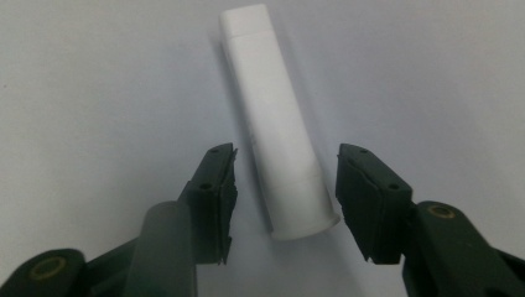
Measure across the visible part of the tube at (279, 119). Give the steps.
Actual span ≈ 2.1 cm
Edges: (248, 128), (302, 114)
Span in pixels = sqrt((302 - 248)^2 + (128 - 114)^2) = 56 px
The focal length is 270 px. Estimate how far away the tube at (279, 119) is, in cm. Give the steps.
Depth = focal length * actual span / span in pixels = 270 * 2.1 / 56 = 10.1 cm
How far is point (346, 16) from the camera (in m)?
0.131
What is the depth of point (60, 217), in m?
0.108
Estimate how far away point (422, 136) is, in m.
0.129
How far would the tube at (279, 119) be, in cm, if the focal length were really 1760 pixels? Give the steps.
Depth = focal length * actual span / span in pixels = 1760 * 2.1 / 56 = 66.0 cm
